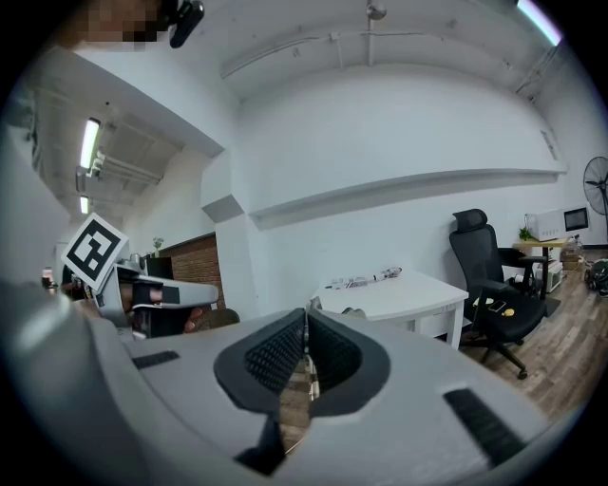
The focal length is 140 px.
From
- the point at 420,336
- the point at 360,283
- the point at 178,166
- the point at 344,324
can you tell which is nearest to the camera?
the point at 420,336

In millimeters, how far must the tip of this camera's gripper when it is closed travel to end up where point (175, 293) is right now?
147

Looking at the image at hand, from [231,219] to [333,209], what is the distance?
946mm

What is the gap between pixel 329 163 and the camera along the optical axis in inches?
41.58

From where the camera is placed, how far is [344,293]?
87.8cm

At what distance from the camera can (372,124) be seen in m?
0.972

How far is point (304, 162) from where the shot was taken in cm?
111.1

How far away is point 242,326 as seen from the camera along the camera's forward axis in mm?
73

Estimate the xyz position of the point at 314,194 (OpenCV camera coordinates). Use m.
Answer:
(0.081, -0.353, 1.077)

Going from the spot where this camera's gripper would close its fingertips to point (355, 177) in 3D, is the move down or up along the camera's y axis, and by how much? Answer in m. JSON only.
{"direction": "up", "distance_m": 0.526}

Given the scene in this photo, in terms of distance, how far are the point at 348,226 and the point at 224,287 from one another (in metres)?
1.269

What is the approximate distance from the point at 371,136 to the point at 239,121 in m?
1.535

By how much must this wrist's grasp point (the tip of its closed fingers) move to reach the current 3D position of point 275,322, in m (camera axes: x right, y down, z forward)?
(-0.011, -0.001, -0.024)

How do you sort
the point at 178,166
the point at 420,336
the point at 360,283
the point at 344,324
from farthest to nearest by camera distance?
the point at 178,166 → the point at 360,283 → the point at 344,324 → the point at 420,336

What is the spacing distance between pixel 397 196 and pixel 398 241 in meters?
0.374

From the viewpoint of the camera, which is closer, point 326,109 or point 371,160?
point 371,160

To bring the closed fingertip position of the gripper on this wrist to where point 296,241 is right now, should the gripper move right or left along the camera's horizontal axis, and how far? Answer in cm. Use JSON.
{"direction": "left", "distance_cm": 6.1}

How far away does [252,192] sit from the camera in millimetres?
1237

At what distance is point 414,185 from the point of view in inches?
39.70

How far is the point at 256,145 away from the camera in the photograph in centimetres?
126.2

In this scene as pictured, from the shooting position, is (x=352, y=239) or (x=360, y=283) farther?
(x=352, y=239)

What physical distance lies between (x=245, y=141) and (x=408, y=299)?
1913mm

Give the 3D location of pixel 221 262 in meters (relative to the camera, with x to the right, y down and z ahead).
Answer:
(-0.800, 0.222, 1.266)

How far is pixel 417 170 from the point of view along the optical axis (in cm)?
86.8

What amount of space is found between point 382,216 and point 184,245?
8.216 feet

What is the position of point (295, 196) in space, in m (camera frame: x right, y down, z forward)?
(-0.068, -0.350, 1.118)
